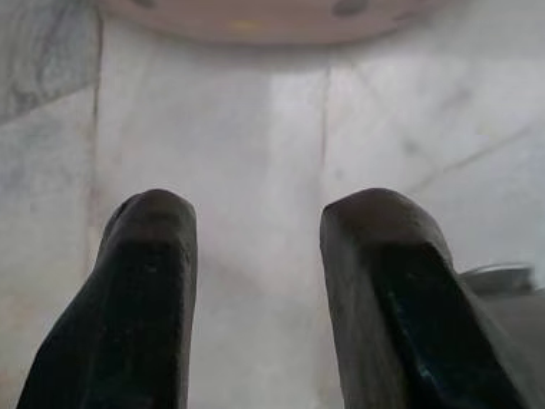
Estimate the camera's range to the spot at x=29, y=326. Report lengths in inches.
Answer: approx. 27.0 inches
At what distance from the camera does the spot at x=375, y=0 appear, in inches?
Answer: approx. 19.9 inches
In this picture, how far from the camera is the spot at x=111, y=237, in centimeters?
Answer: approx. 7.9 centimeters
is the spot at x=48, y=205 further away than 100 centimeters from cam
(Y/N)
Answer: N
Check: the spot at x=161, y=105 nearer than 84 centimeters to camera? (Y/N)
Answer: Y
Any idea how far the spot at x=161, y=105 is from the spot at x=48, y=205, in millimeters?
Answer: approx. 183 millimeters
